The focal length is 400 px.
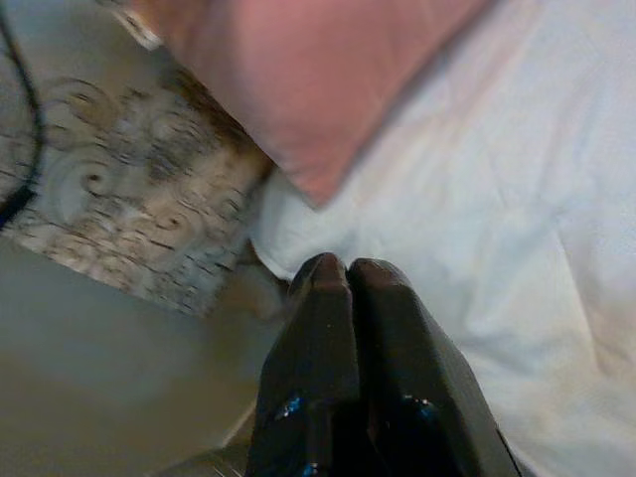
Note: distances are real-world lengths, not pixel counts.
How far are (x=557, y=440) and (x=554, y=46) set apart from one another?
0.926 ft

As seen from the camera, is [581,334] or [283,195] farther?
[283,195]

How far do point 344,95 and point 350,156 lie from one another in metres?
0.05

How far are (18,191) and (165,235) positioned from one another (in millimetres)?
116

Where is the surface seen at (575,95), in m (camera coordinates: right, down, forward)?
(0.180, -0.099, 0.281)

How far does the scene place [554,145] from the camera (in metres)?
0.27

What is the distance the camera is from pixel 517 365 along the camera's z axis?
0.766 feet

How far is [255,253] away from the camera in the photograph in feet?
1.38

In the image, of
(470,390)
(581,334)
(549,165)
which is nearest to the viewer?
(470,390)

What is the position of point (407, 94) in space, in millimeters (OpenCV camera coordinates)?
(81, -127, 361)

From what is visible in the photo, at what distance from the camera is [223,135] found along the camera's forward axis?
0.39 meters

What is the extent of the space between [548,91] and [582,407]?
213mm

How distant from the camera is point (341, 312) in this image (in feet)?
0.23

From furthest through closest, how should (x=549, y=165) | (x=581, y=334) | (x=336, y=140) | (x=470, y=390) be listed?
(x=336, y=140) → (x=549, y=165) → (x=581, y=334) → (x=470, y=390)

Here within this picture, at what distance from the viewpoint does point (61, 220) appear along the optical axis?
343 millimetres

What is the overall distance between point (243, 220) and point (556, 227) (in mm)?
265

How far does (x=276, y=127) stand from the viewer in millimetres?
311

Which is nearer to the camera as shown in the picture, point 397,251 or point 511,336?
point 511,336

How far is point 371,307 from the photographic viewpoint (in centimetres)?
7.4

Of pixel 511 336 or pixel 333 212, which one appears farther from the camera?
pixel 333 212

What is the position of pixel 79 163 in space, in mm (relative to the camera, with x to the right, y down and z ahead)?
(-200, -63, 340)

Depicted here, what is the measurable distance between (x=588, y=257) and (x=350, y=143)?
0.611 ft

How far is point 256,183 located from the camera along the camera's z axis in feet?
1.33
